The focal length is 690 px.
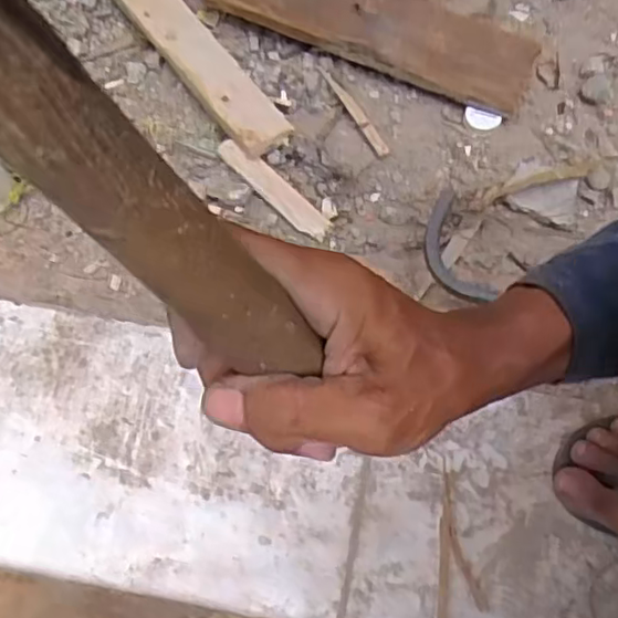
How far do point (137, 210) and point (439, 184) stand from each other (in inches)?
23.02

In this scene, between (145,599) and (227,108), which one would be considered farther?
(227,108)

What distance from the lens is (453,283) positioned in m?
0.589

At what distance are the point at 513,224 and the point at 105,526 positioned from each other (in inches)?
18.33

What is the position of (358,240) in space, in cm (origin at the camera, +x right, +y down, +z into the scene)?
(5.0, -6.8, 69.2)

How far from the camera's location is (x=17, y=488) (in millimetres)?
571

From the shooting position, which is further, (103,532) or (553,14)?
(553,14)

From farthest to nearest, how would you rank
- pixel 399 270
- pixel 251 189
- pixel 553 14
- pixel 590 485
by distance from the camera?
1. pixel 553 14
2. pixel 251 189
3. pixel 399 270
4. pixel 590 485

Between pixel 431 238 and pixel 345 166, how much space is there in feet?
0.567

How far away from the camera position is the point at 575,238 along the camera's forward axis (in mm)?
680

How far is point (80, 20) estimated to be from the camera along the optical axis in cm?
83.2

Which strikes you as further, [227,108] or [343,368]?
[227,108]

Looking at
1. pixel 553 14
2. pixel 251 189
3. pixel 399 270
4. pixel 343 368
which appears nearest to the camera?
pixel 343 368

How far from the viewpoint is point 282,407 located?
234 millimetres

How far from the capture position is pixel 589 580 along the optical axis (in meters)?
0.510

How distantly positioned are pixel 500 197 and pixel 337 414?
0.516 m

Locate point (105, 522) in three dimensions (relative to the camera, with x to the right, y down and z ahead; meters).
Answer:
(-0.163, 0.171, 0.556)

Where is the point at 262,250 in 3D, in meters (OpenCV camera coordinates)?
(-0.015, -0.019, 0.230)

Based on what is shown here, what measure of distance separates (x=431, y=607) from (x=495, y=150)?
18.22 inches

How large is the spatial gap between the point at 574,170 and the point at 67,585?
59.4cm

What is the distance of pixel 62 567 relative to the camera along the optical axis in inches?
21.40

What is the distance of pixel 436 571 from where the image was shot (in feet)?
1.717

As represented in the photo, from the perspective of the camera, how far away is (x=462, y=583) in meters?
0.518
